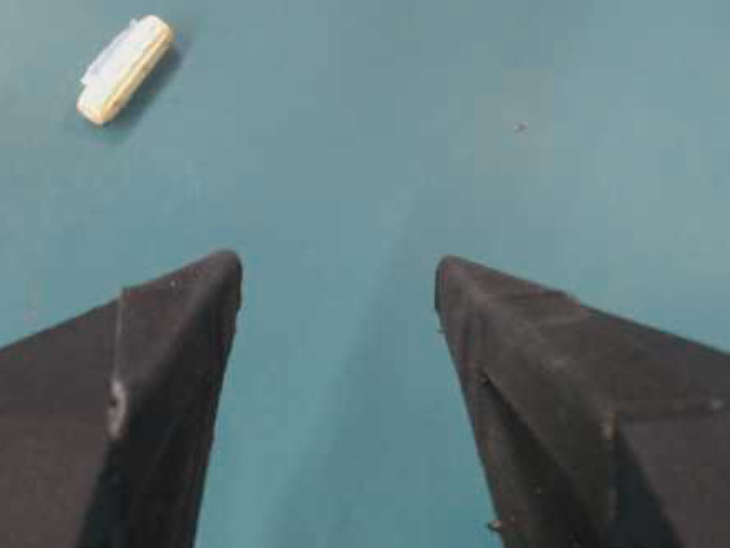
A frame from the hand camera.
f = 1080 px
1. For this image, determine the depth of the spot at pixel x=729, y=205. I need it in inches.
~9.1 in
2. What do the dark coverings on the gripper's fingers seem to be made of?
Dark tape or rubbery material
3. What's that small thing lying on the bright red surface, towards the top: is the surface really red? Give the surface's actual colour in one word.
Teal
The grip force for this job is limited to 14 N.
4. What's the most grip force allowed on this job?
The grip force is limited to 14 N.
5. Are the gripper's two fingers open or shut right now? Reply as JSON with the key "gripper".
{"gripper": "open"}
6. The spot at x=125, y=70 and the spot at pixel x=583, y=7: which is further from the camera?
The spot at pixel x=583, y=7
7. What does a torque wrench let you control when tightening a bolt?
How tightly it's turned
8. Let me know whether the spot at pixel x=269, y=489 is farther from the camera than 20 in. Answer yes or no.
No
